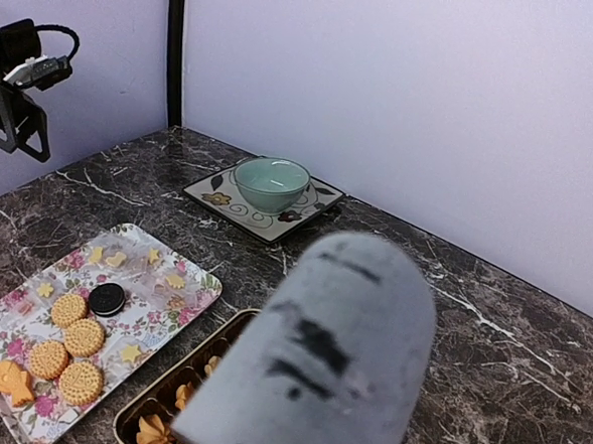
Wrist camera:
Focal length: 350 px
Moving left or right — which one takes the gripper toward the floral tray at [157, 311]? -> left
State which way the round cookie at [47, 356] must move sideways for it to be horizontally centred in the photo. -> right
